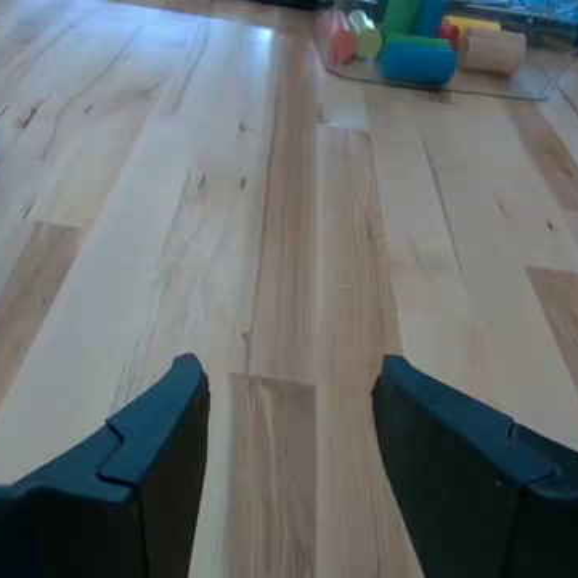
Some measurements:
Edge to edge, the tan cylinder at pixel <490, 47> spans 1.5in.
